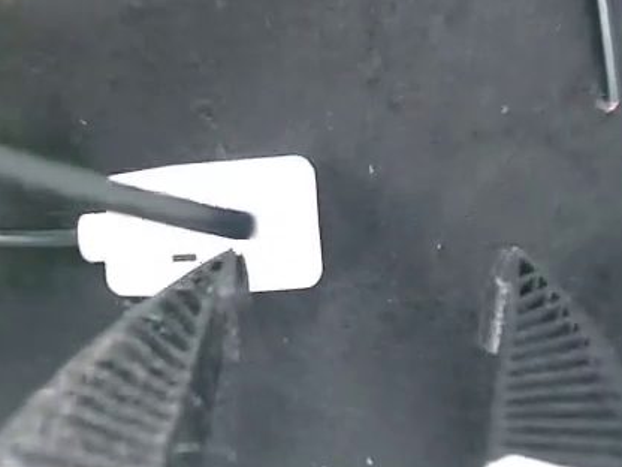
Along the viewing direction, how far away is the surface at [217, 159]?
about 171 millimeters
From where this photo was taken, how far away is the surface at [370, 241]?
about 174 millimeters
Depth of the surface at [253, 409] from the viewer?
about 178 millimeters
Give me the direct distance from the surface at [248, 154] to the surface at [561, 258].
about 84 millimeters
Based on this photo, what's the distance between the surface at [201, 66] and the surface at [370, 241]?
about 62 millimeters
